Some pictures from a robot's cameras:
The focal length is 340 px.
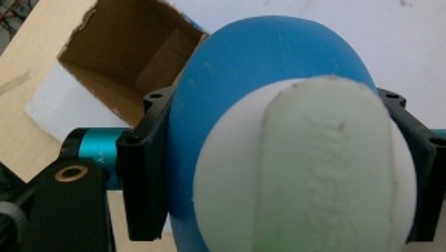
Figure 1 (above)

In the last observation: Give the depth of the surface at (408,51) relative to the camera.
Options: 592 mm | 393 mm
393 mm
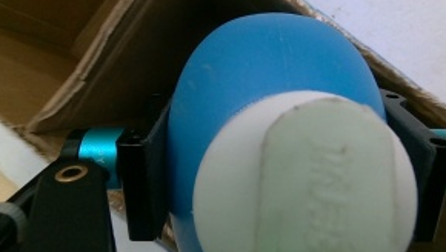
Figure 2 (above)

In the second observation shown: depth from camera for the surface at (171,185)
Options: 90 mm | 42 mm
90 mm
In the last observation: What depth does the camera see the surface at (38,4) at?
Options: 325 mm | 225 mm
225 mm
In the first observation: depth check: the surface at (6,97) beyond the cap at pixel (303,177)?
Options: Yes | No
Yes
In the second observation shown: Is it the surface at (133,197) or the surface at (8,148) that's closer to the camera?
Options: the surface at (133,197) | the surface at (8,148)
the surface at (133,197)
